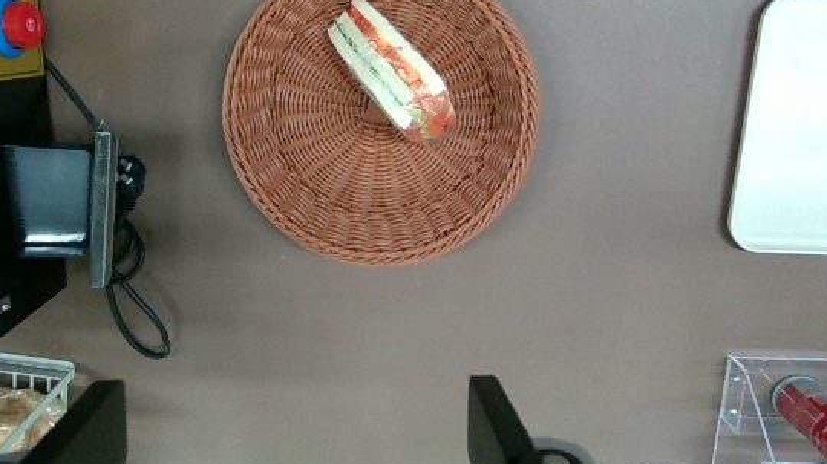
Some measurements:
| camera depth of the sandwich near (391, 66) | 19.6 in |
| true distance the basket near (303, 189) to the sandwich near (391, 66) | 6.9 in |
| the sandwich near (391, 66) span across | 2.1 in |
